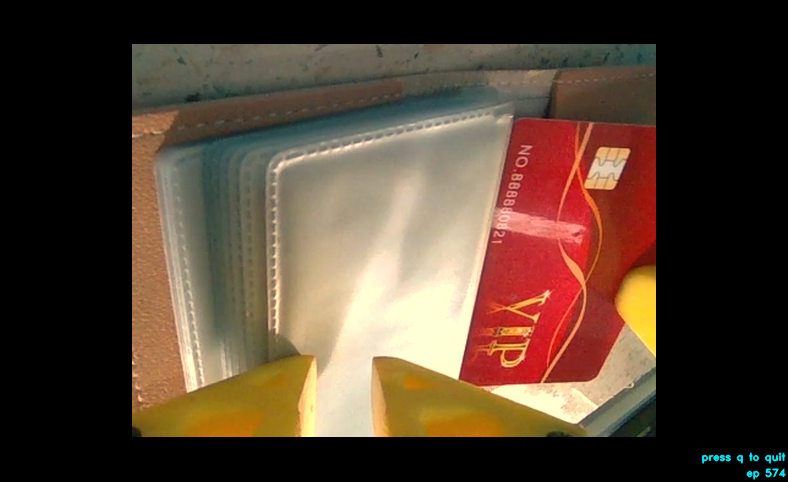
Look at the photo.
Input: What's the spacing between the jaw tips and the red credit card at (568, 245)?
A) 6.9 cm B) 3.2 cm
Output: A)
